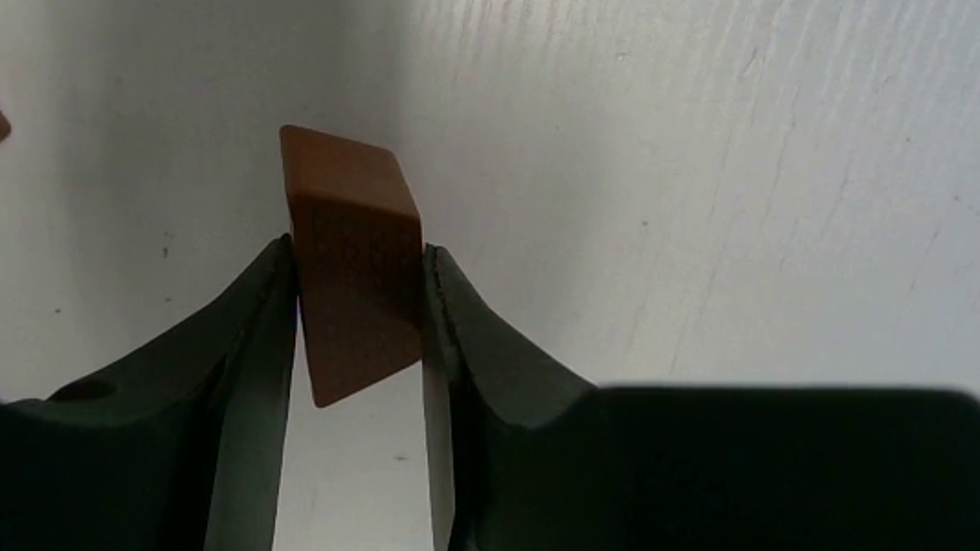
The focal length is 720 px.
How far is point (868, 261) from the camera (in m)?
0.18
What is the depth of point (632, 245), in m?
0.18
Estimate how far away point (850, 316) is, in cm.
19.1
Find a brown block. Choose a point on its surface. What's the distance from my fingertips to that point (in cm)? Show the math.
Where the fingertips would meet: at (362, 262), depth ~ 14.9 cm
Brown block: at (349, 199), depth ~ 13.0 cm
Forward = object depth - fingertip depth = 13.0 - 14.9 = -1.9 cm
Right of the fingertips ~ -0.2 cm
Down from the fingertips ~ -1.3 cm
Straight-line distance = sqrt(forward**2 + right**2 + down**2) = sqrt((-1.9)**2 + (-0.2)**2 + (-1.3)**2) = 2.3 cm
